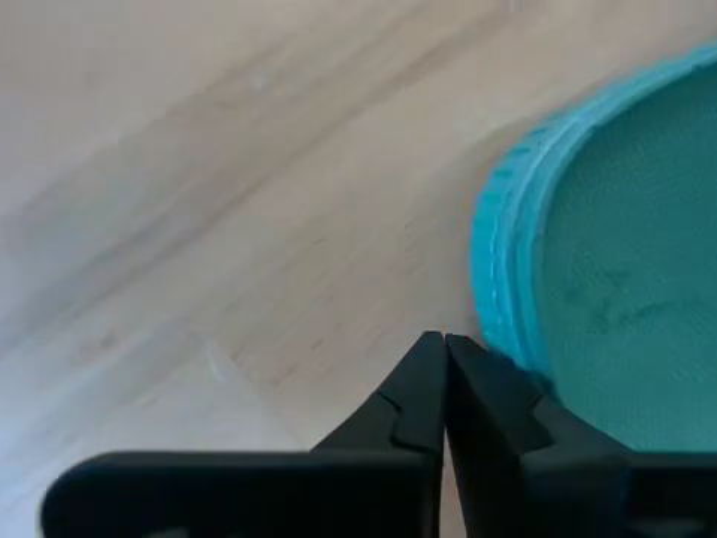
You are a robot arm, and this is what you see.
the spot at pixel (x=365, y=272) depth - 10.7 cm
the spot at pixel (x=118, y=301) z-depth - 10.3 cm
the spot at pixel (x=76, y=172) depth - 9.9 cm
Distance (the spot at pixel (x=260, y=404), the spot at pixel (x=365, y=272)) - 3.7 cm
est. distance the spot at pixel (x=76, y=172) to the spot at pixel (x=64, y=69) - 1.9 cm
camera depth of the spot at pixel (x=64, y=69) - 9.7 cm
